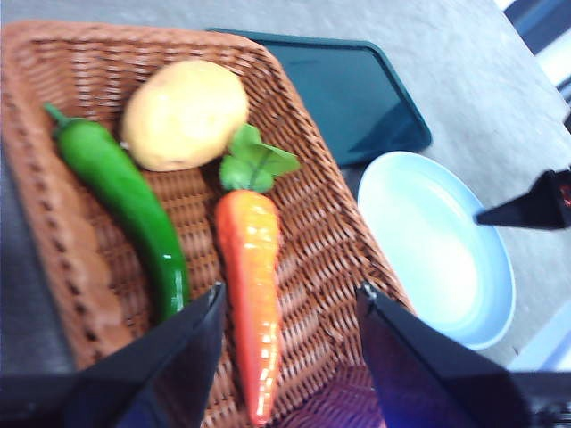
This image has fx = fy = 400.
### What's the approach distance from the fingertips to the blue plate at <451, 263>? Reply in plain English.
That'd be 10.4 inches.

### side-to-side offset of the wicker basket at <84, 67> from fingertips
Reply in plain English.
I'd say 5.2 inches left.

### Would the gripper have to move left or right to meet the carrot at <246, 216>? Reply in plain English.
Left.

### What is the distance that the fingertips are from the green pepper? Reply in plain English.
6.7 inches, roughly.

### The blue plate at <451, 263> - right of the hand or not? Return a boolean.
True

